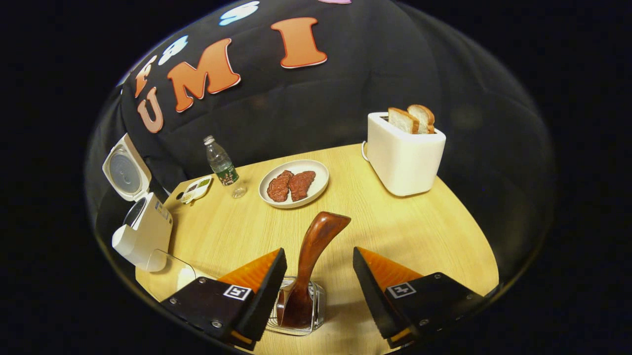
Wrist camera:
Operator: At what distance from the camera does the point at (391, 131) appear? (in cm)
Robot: 26.0cm
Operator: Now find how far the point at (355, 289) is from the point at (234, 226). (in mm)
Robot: 312mm
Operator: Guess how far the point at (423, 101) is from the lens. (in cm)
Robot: 43.7cm
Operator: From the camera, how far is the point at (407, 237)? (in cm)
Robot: 23.1cm
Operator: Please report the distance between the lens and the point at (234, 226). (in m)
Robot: 0.338m
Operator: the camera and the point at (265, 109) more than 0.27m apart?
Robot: yes
